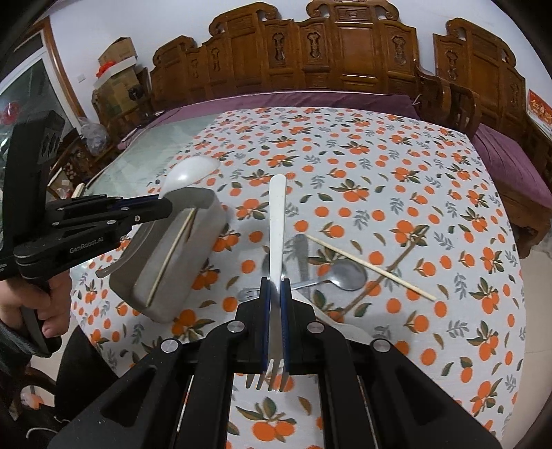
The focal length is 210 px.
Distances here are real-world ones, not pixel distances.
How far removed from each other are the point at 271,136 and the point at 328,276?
15.18 inches

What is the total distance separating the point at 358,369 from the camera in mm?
64

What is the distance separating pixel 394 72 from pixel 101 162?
2.234m

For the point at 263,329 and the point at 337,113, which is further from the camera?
the point at 337,113

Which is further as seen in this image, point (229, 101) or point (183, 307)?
point (229, 101)

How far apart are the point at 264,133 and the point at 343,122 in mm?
209

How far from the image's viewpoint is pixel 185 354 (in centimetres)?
6.6

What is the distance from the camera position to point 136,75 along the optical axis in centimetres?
131.2

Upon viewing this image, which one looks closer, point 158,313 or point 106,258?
point 158,313

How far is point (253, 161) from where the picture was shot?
1.424 feet

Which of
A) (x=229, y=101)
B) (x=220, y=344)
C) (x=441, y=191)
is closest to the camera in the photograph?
(x=220, y=344)

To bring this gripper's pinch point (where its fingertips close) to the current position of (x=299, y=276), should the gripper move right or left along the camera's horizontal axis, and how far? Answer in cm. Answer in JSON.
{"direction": "right", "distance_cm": 2.9}

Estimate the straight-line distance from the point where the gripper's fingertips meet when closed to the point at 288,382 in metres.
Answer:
0.136

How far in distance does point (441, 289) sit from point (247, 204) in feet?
1.062

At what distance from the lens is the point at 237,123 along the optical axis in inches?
23.23

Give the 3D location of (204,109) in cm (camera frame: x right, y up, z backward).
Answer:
(-45.5, 80.0, -115.7)

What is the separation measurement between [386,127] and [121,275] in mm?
654

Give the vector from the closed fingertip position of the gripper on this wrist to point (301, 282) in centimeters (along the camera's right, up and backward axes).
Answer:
(3.1, -2.4, -12.6)

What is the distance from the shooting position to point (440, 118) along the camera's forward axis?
0.452m

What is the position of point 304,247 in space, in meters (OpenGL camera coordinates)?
(0.040, -0.019, -0.282)

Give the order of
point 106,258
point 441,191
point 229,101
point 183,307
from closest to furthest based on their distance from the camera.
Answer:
1. point 183,307
2. point 441,191
3. point 106,258
4. point 229,101

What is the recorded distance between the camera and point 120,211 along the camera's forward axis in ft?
0.432

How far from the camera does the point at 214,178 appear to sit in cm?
42.1

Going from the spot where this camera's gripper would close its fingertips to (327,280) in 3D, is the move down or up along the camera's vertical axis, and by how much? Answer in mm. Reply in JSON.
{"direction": "down", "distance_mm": 21}

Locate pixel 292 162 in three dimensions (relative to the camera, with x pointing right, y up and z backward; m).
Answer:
(0.036, 0.140, -0.406)

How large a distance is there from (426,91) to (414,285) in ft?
2.936

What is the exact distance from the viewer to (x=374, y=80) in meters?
0.843
